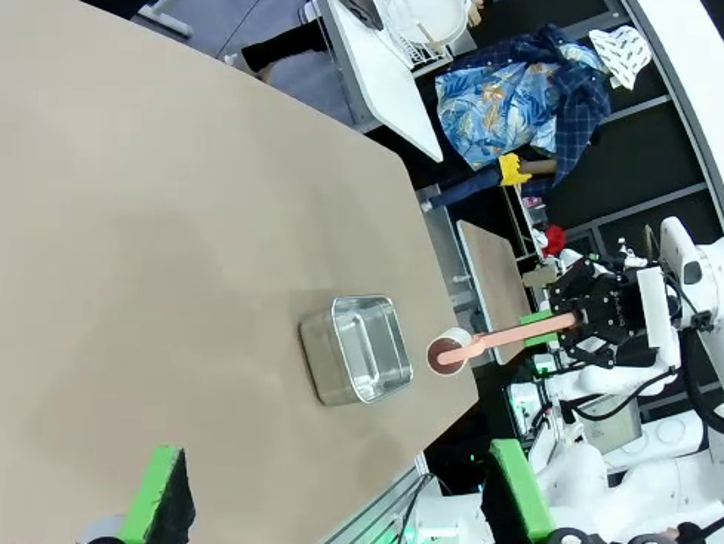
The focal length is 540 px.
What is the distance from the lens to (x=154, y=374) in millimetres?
407

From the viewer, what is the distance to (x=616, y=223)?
416.6 centimetres

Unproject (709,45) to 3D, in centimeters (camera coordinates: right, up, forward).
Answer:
(293.2, 193.7, 357.6)

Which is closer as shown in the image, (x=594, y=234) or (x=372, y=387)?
(x=372, y=387)

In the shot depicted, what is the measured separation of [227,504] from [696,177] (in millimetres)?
4587

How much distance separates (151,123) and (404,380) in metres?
0.449

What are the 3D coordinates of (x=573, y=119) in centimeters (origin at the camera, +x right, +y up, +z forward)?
(69.0, 50.0, 161.7)

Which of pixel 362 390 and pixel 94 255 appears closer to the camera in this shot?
pixel 94 255

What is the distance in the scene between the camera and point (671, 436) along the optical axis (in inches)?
146.48

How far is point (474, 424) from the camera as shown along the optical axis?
6.808 ft

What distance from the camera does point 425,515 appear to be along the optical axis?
100.5 centimetres

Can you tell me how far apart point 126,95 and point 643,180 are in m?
4.435

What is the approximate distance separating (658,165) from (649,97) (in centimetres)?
58.5

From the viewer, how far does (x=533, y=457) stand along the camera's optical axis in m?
2.007

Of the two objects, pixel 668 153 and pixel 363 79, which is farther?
pixel 668 153

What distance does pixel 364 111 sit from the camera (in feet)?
4.322

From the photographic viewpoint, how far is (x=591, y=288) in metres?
0.571

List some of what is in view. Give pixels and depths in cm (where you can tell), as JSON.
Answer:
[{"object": "roller", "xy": [450, 355], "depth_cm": 56.5}, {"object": "small steel pan", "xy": [354, 349]}, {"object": "tan table", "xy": [80, 240], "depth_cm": 38.1}]
